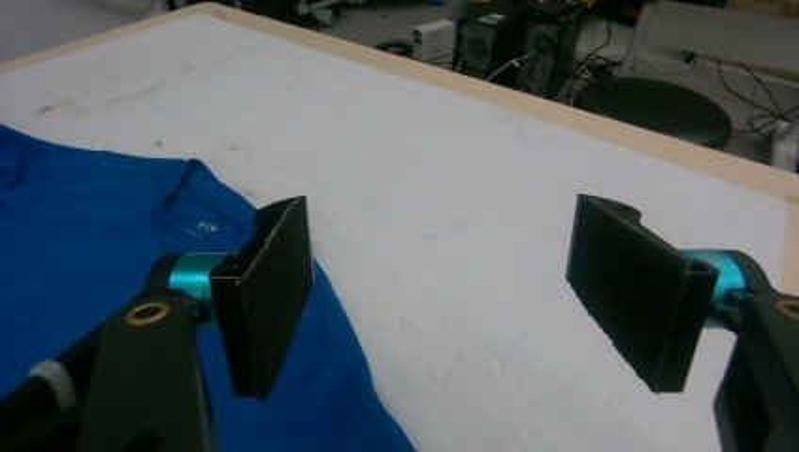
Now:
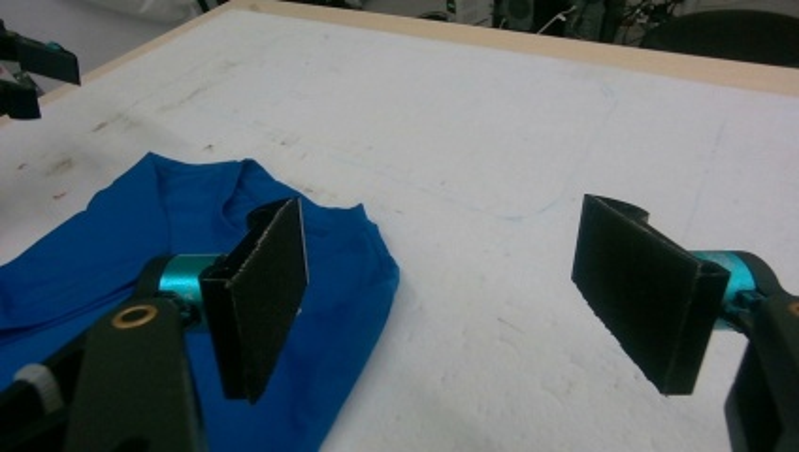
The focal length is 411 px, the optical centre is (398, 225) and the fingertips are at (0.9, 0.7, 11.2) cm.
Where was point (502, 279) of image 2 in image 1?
[408, 286]
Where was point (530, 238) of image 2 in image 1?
[438, 253]
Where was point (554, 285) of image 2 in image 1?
[452, 293]
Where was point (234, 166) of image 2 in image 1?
[180, 164]
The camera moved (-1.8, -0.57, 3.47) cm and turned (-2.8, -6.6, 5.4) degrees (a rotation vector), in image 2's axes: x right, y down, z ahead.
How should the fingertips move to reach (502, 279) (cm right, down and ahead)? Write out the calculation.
Same point in image 1: (408, 286)
Lens distortion: small
Corrected for the turn = (408, 286) rotated by (2.8, 6.6, -5.4) degrees = (460, 263)
Parallax in x = 460 - 502 = -42 px
Pixels from centre = 460 - 398 = 62 px
Depth = (focal length · move right - pixels from centre · move ahead) / parallax = (411 · (-1.8) - 62 · 3.47) / (-42) = (-739.8 - 215.14) / (-42) = -954.94 / (-42) = 22.7 cm
Right of the camera = (x - centre x) · depth / focal length = (502 - 398) · 22.7 / 411 = 5.7 cm
Down from the camera = (y - centre y) · depth / focal length = (279 - 225) · 22.7 / 411 = 3.0 cm
From the fingertips = (right, down, depth) - fingertips = (5.7, 3.0, 22.7) - (0.9, 0.7, 11.2) = (4.8, 2.3, 11.5) cm
Between the fingers? no
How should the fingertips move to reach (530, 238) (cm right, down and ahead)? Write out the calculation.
Same point in image 1: (438, 253)
Lens distortion: small
Corrected for the turn = (438, 253) rotated by (2.8, 6.6, -5.4) degrees = (488, 227)
Parallax in x = 488 - 530 = -42 px
Pixels from centre = 488 - 398 = 90 px
Depth = (focal length · move right - pixels from centre · move ahead) / parallax = (411 · (-1.8) - 90 · 3.47) / (-42) = (-739.8 - 312.3) / (-42) = -1052.1 / (-42) = 25.0 cm
Right of the camera = (x - centre x) · depth / focal length = (530 - 398) · 25.0 / 411 = 8.0 cm
Down from the camera = (y - centre y) · depth / focal length = (238 - 225) · 25.0 / 411 = 0.8 cm
From the fingertips = (right, down, depth) - fingertips = (8.0, 0.8, 25.0) - (0.9, 0.7, 11.2) = (7.1, 0.1, 13.8) cm
Between the fingers? no
